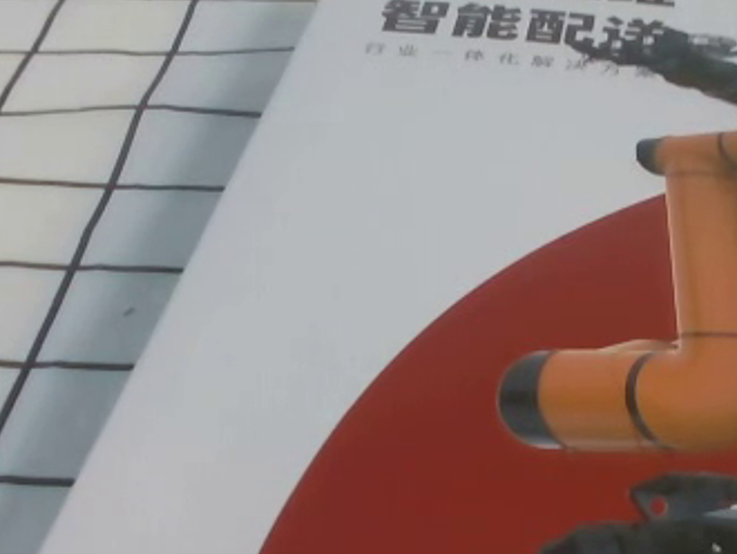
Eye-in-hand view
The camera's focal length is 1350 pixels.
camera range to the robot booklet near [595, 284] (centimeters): 26.7
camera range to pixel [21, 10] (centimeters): 49.7
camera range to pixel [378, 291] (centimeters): 27.2
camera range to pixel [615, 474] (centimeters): 22.5
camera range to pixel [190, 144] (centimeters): 41.7
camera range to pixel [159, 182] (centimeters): 40.3
